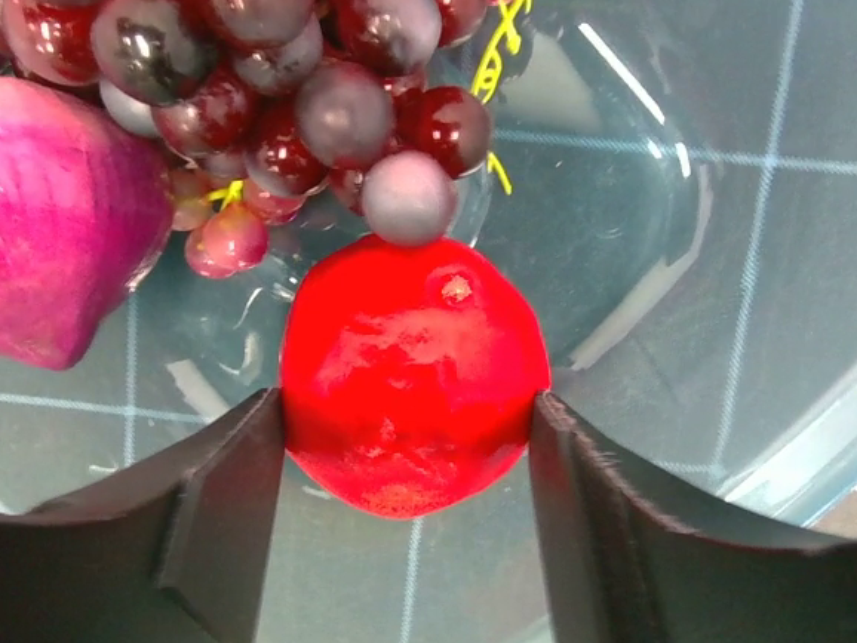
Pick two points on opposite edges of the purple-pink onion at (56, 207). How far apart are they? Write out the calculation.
Real size ≈ 6.4 cm
Opposite edges: (56, 92), (56, 369)
Size in the image = 369 - 92 = 277 px
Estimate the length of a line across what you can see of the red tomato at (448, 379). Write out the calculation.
Real size ≈ 6.5 cm
Opposite edges: (280, 373), (550, 384)
Size in the image = sqrt((550 - 280)^2 + (384 - 373)^2) = 270 px
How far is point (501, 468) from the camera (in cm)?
14.0
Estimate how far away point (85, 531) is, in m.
0.06
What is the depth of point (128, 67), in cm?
10.0
